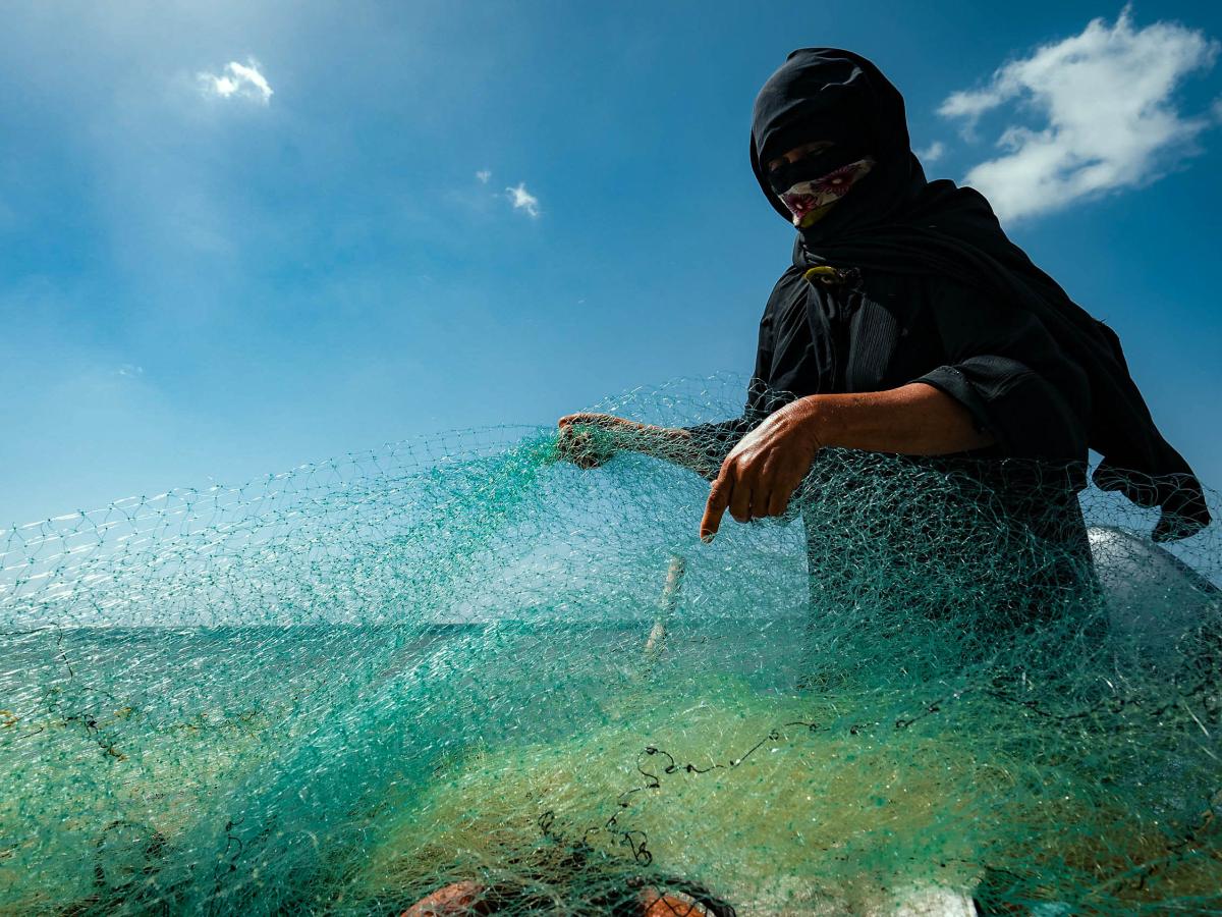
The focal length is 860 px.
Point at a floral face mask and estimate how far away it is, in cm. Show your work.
Location: (823, 192)
Edges: (789, 212), (873, 160)
Span in pixels = √((873 − 789)² + (212 − 160)²) = 99 px
True span ≈ 13.2 cm
Depth = focal length × true span / span in pixels = 860 × 13.2 / 99 = 114.7 cm
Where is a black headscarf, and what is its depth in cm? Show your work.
Location: (957, 253)
Edges: (774, 73), (1206, 521)
Span in pixels = √((1206 − 774)² + (521 − 73)²) = 622 px
True span ≈ 80.8 cm
Depth = focal length × true span / span in pixels = 860 × 80.8 / 622 = 111.7 cm
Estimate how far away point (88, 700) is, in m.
0.883
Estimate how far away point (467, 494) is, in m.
1.126
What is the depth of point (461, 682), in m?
0.928
